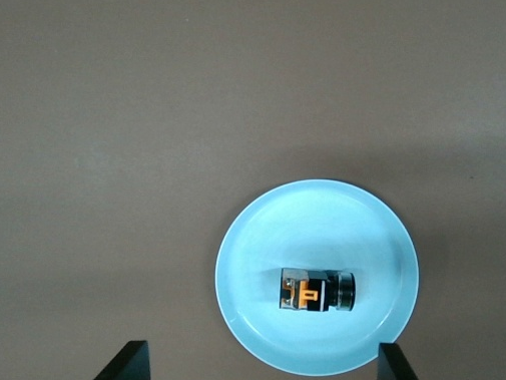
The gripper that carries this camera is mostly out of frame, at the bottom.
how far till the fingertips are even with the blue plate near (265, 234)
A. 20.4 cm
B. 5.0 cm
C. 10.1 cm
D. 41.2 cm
A.
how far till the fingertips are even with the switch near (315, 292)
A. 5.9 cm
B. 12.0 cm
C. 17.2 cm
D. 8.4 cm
C.
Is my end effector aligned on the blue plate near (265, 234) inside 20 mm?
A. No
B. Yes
A.
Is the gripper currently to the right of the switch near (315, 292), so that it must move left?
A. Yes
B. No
B.
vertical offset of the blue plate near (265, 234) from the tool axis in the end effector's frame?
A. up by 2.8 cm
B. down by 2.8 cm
A.
